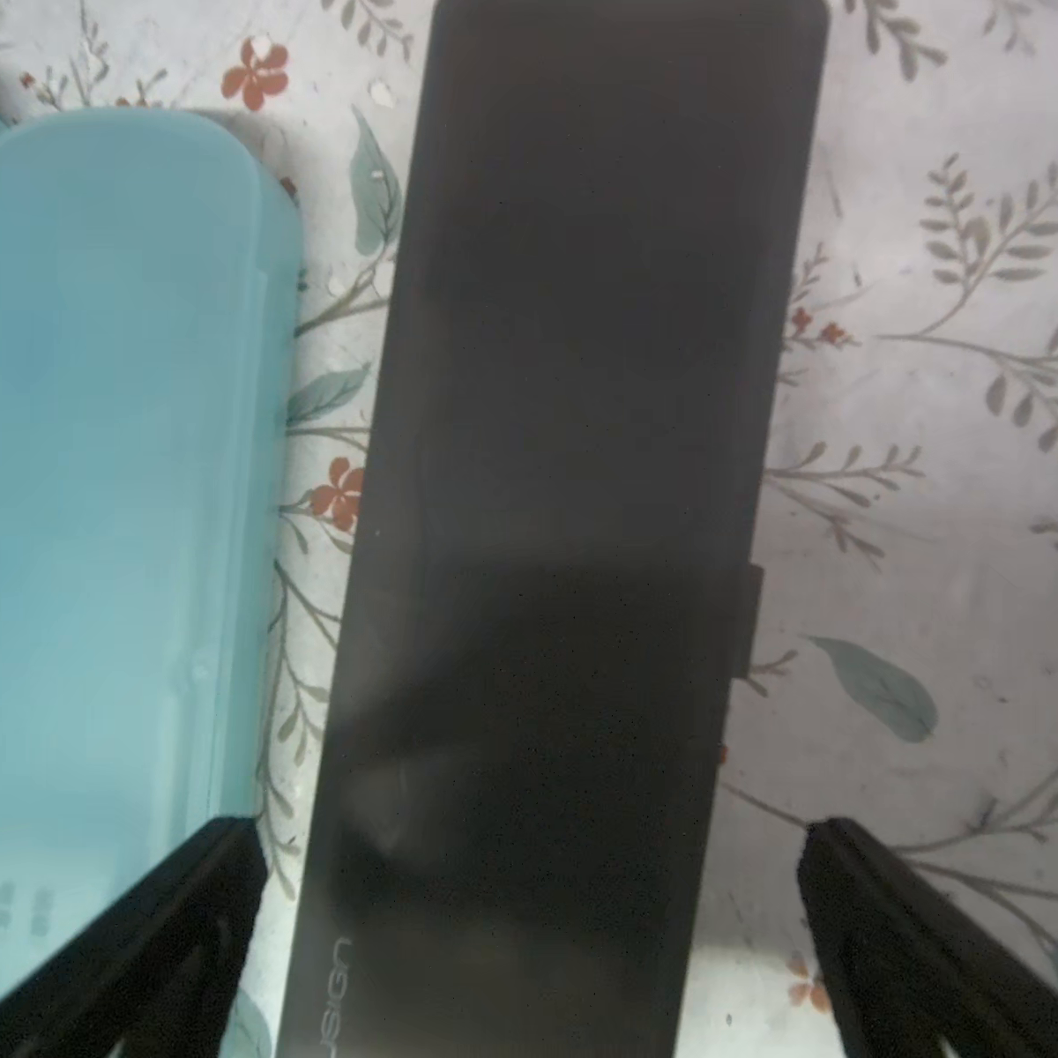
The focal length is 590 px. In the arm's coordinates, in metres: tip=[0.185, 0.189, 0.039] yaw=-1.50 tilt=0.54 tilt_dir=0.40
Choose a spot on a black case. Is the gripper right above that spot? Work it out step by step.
Black case: pixel (571, 458)
Going straight down, the gripper lands at: (551, 812)
Error right in the picture ≈ 0.004 m
Error up in the picture ≈ 0.063 m
Picture right, in the arm's axes = (cos(yaw), sin(yaw)) = (cos(-1.50), sin(-1.50)) = (0.071, -0.997)
Picture up, in the arm's axes = (-sin(yaw), cos(yaw)) = (0.997, 0.071)
Move = error right × picture right + error up × picture up = 0.004 × (0.071, -0.997) + 0.063 × (0.997, 0.071) = (0.063, 0.000) m
Target = tip + move = (0.185, 0.189) + (0.063, 0.000) = (0.248, 0.189) m
Length of the move = √(0.063² + 0.000²) = 0.063 m
Lined up (within 0.02 m)? 0.063 ≥ 0.02, so no
